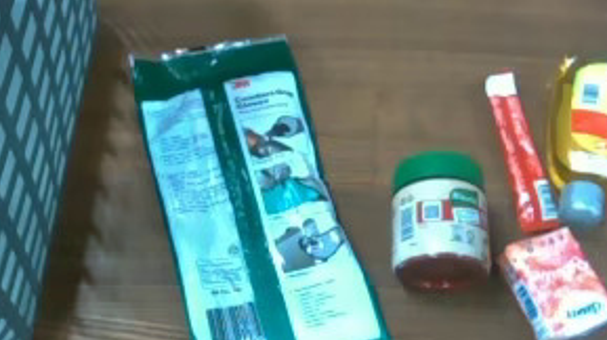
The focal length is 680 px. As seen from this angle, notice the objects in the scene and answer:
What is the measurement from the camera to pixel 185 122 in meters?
0.553

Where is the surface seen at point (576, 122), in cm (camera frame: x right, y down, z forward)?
(21.2, -3.6, 54.4)

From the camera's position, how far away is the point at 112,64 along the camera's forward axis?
59.7 centimetres

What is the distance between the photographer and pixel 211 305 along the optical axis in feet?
1.545

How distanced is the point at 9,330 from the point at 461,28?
46.6 cm

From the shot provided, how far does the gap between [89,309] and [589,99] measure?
16.44 inches

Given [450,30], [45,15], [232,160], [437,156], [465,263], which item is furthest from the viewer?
[450,30]

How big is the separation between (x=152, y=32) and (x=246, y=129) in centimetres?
14.7

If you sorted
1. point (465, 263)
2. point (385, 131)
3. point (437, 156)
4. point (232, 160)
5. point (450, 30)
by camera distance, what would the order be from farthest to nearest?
point (450, 30)
point (385, 131)
point (232, 160)
point (437, 156)
point (465, 263)

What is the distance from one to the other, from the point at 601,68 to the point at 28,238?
0.458 metres

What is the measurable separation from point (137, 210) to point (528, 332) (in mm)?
306

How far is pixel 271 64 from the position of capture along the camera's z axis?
23.18 inches

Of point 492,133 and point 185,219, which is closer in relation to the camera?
point 185,219

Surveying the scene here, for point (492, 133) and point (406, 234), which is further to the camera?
point (492, 133)

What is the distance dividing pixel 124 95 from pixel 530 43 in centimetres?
36.7

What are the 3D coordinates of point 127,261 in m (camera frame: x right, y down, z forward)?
(-0.132, 0.069, 0.501)

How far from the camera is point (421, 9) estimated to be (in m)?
0.655

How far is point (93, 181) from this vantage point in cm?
53.5

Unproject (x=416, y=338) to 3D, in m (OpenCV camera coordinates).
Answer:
(0.081, 0.122, 0.486)

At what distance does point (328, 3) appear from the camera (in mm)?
651

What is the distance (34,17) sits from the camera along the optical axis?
1.168 ft

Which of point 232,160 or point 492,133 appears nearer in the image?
point 232,160

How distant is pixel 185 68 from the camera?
1.900 feet
